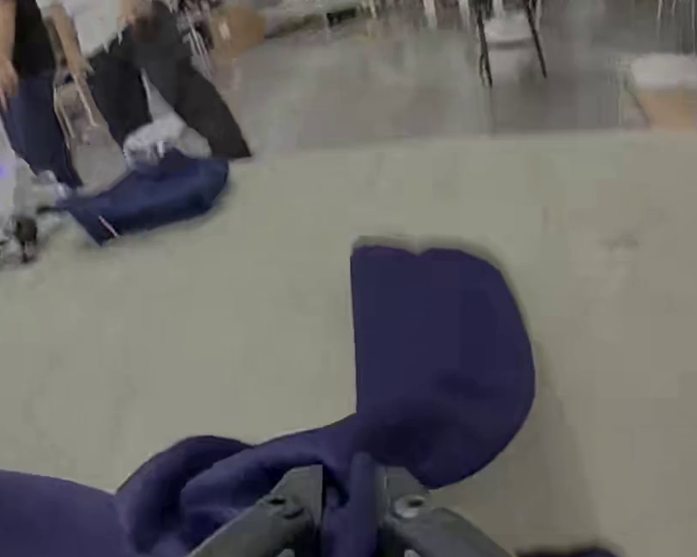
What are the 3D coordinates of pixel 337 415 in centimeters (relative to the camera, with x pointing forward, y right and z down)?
(37.2, -0.9, 10.8)

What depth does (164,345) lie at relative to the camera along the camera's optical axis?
1.614ft

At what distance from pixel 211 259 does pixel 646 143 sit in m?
0.657

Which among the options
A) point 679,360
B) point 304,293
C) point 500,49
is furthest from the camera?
point 500,49

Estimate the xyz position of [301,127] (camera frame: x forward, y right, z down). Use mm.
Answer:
(2738, -275, -882)

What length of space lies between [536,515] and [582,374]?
124mm

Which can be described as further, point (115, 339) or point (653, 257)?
point (115, 339)

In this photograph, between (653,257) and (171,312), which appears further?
(171,312)

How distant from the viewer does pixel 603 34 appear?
3.458 m

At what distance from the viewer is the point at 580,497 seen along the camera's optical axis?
0.269 m

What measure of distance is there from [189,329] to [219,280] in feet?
0.288

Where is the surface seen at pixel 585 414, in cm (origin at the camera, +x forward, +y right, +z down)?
(31.7, 17.2, 10.0)

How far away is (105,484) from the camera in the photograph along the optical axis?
356 millimetres

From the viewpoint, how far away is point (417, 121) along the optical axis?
2376 millimetres

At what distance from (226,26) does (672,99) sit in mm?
6728

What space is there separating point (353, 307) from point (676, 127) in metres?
1.947

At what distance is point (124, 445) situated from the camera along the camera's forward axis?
38.7 centimetres

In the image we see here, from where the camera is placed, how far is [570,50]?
3104 mm

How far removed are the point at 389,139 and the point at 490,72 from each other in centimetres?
90.3

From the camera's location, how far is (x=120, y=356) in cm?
49.3

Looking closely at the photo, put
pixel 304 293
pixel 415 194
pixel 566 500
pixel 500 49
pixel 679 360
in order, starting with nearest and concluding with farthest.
pixel 566 500 → pixel 679 360 → pixel 304 293 → pixel 415 194 → pixel 500 49

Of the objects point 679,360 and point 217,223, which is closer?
point 679,360

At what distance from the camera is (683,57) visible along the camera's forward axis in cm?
248.0
